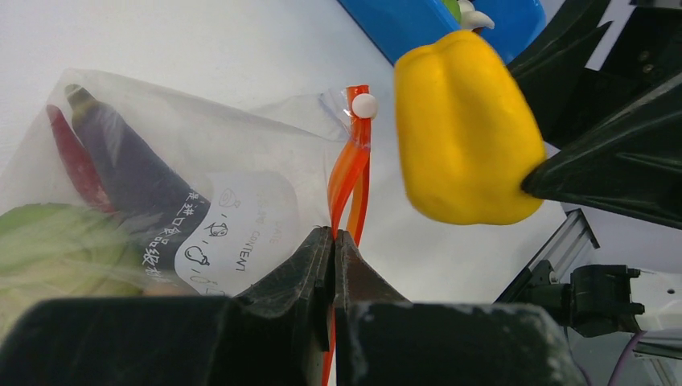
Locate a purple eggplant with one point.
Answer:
(129,172)

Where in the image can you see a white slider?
[363, 105]

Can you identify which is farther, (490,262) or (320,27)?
(490,262)

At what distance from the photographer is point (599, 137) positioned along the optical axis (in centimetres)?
14.1

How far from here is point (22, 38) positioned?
29.0 cm

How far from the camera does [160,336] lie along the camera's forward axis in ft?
0.104

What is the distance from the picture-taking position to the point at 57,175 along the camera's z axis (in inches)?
10.64

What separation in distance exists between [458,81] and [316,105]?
309 millimetres

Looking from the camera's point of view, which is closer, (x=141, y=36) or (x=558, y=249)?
(x=141, y=36)

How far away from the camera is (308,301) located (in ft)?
0.254

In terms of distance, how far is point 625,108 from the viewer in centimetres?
14.3

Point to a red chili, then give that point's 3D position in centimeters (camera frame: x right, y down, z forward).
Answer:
(75,157), at (-21.4, -3.2, 27.3)

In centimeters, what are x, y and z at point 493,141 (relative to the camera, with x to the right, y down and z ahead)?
(6.2, -2.3, 14.6)

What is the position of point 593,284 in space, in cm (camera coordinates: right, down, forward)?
(33.1, 11.7, 46.2)

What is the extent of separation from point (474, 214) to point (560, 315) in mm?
454

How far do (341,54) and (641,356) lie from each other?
32.47 inches

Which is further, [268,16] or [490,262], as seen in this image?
[490,262]

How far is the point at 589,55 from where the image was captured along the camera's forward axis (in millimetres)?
206

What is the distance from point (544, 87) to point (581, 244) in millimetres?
641

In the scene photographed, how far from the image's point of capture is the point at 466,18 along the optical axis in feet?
1.938
